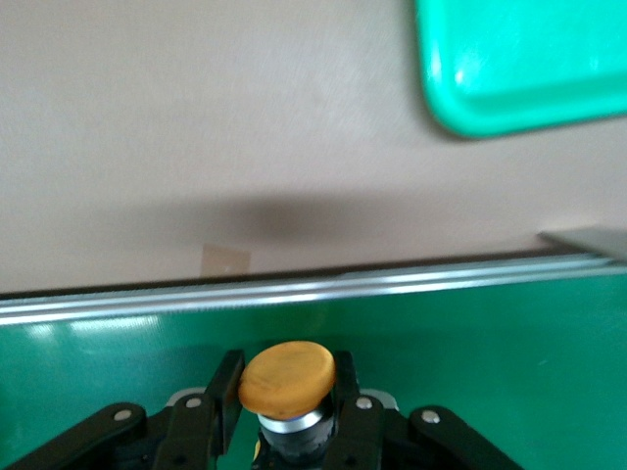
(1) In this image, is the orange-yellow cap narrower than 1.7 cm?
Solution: No.
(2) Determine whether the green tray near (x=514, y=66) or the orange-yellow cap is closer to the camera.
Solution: The nearer to the camera, of the green tray near (x=514, y=66) and the orange-yellow cap, is the orange-yellow cap.
